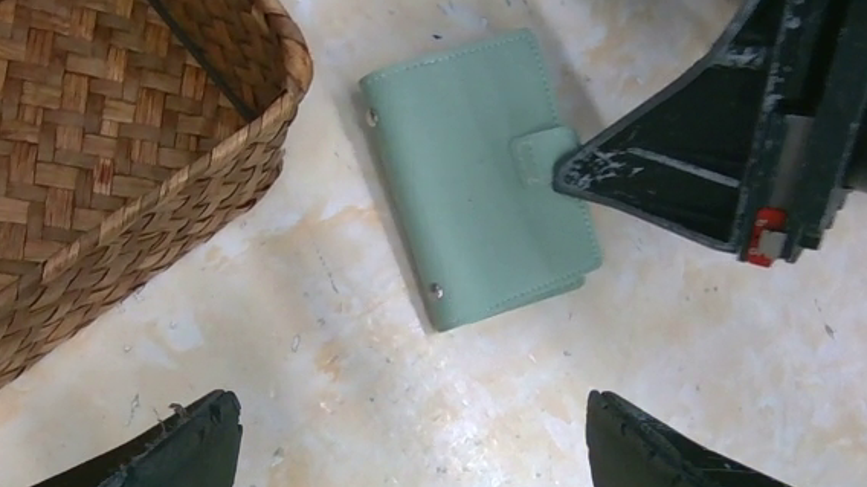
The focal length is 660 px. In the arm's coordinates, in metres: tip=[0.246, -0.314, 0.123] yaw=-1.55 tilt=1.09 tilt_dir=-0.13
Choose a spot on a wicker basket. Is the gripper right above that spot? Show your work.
Wicker basket: at (25, 110)
Where the gripper would land: (328, 429)
Error right in the image: about -0.114 m
Error up in the image: about 0.107 m
Image right, in the arm's axes = (cos(yaw), sin(yaw)) = (cos(-1.55), sin(-1.55)) = (0.021, -1.000)
Image up, in the arm's axes = (-sin(yaw), cos(yaw)) = (1.000, 0.021)
Move = error right * image right + error up * image up = -0.114 * (0.021, -1.000) + 0.107 * (1.000, 0.021) = (0.105, 0.116) m
Goal = tip + move = (0.246, -0.314) + (0.105, 0.116) = (0.351, -0.198) m
Distance to move = sqrt(0.105^2 + 0.116^2) = 0.156 m
Lined up (within 0.02 m)? 0.156 >= 0.02, so no
